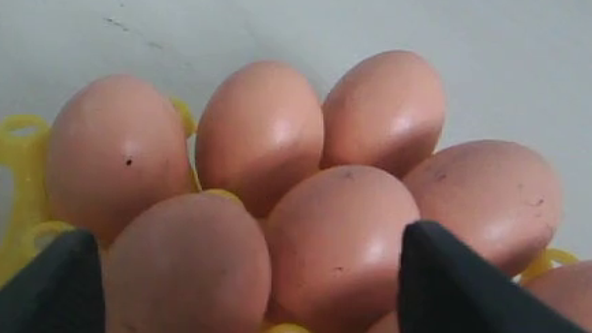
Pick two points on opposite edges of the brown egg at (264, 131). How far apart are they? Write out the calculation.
Real size ≈ 4.4 cm
Edge pixels: (232, 191), (297, 73)
Size in pixels = √((297 − 232)² + (191 − 73)²) = 135 px
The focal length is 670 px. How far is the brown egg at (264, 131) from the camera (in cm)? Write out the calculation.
Depth = focal length × real size ÷ size in pixels = 670 × 4.4 ÷ 135 = 21.8 cm
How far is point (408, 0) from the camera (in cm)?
42.6
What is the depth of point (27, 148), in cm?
20.4
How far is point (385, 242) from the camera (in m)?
0.170
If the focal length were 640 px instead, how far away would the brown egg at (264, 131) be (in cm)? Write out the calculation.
Depth = focal length × real size ÷ size in pixels = 640 × 4.4 ÷ 135 = 20.9 cm
